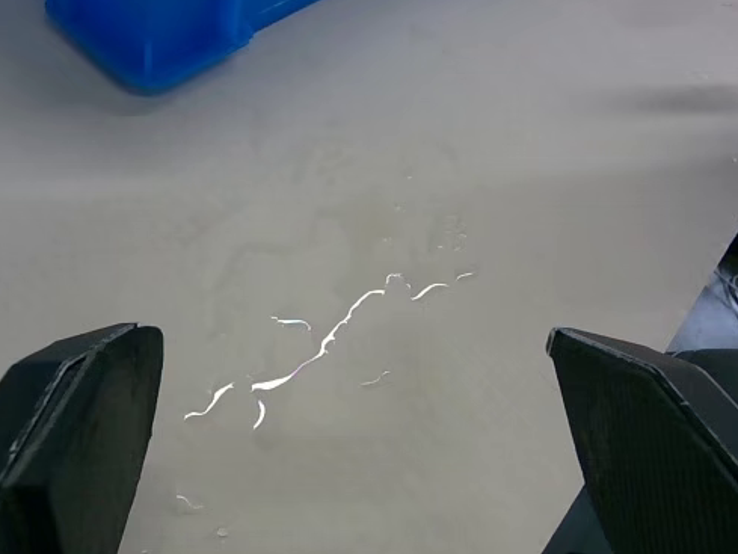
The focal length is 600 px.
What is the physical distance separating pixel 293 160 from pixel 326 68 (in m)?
0.047

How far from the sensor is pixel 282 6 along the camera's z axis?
209 millimetres

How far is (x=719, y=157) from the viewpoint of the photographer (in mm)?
252

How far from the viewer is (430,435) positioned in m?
0.142

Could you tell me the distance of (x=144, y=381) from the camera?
0.088 metres

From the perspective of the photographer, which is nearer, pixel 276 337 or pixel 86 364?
pixel 86 364

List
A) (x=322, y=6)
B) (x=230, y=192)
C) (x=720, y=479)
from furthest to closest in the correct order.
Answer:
1. (x=322, y=6)
2. (x=230, y=192)
3. (x=720, y=479)

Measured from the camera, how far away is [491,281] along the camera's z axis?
17.7cm

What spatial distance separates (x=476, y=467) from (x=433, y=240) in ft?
0.226

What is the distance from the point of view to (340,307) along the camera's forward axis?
0.156 meters

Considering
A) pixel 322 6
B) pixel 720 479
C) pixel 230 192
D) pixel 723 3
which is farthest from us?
pixel 723 3

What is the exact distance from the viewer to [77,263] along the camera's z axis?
0.460 ft

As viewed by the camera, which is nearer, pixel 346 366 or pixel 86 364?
pixel 86 364

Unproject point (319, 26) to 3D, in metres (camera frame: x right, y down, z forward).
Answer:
(-0.018, -0.091, 0.220)

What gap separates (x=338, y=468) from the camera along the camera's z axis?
131 mm

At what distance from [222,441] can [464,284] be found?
0.083 meters

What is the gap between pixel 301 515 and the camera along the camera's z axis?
0.403 feet

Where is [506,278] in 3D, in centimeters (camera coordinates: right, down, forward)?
(4.1, 0.1, 18.0)

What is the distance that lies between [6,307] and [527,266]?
142mm

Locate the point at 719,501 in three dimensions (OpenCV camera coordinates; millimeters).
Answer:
(36, 23, 61)

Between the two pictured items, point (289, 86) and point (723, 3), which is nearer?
point (289, 86)

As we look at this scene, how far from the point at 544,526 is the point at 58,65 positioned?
183 mm

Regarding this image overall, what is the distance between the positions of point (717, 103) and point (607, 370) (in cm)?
24.5
